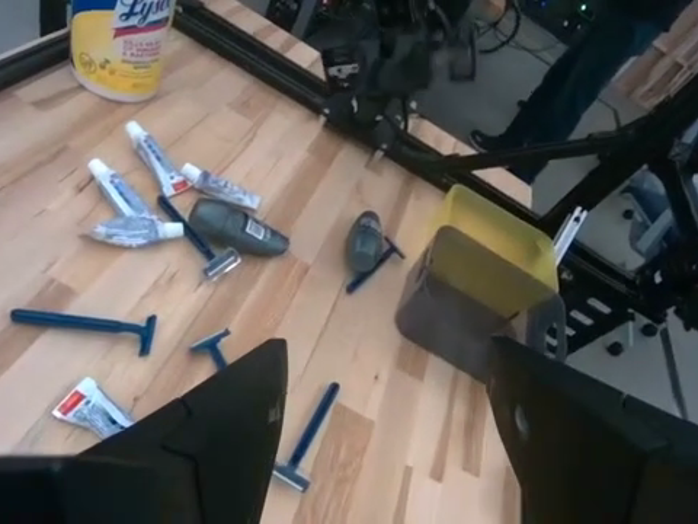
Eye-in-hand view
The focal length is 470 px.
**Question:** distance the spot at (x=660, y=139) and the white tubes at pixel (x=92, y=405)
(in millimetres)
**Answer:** 735 mm

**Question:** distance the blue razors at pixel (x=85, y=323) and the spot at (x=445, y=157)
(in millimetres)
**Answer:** 582 mm

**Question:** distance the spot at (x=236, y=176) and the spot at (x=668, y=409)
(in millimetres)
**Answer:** 2362 mm

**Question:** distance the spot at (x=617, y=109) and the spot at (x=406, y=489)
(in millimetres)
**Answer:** 5145 mm

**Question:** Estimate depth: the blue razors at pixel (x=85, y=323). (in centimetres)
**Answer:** 41.0 cm

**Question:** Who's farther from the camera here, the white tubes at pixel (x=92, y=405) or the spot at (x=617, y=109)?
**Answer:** The spot at (x=617, y=109)

